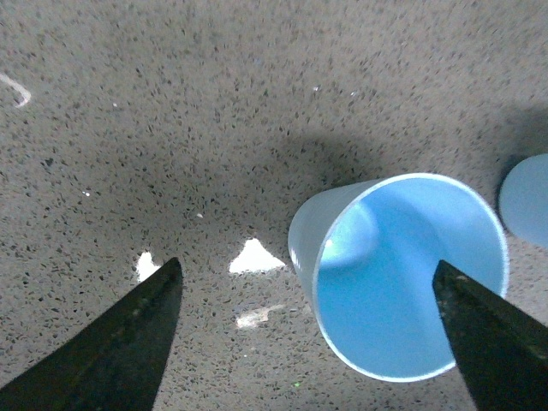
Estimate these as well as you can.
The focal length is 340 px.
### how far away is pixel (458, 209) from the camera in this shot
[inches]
5.2in, roughly.

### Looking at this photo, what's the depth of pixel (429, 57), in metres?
Around 0.207m.

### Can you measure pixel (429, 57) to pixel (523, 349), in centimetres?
Best guess: 18.9cm.

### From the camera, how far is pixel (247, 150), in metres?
Depth: 0.188m.

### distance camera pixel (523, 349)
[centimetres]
6.9cm or so.

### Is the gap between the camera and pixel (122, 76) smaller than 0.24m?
yes

